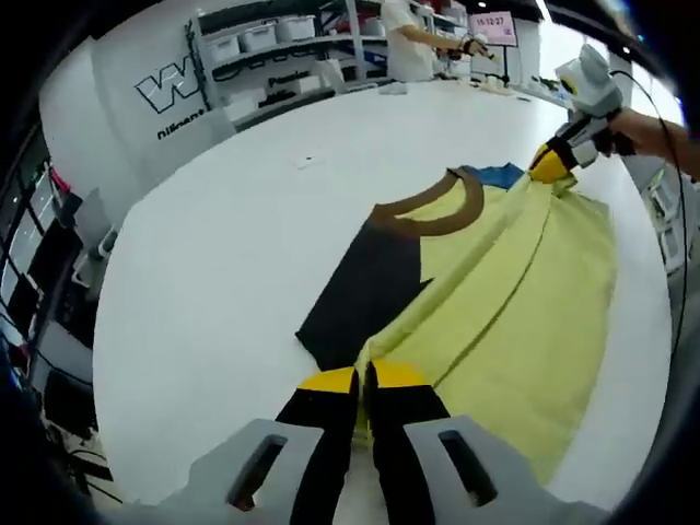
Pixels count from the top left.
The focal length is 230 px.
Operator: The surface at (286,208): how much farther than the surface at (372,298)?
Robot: around 100 millimetres
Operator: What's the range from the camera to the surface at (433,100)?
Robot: around 609 millimetres
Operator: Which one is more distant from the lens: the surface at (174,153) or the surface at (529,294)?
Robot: the surface at (174,153)
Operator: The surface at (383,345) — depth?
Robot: around 126 millimetres
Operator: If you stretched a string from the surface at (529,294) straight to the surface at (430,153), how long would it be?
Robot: around 250 millimetres
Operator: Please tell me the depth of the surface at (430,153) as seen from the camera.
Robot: around 301 millimetres
